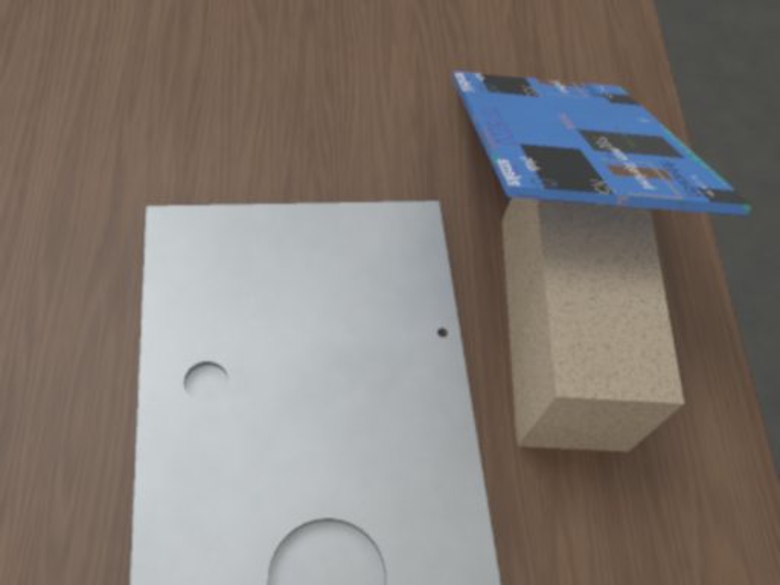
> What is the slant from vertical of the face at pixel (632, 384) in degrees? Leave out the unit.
90
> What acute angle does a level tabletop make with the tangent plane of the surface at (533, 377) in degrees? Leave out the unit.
90
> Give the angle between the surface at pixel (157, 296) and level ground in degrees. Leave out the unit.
0
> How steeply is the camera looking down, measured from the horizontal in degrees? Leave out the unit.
60
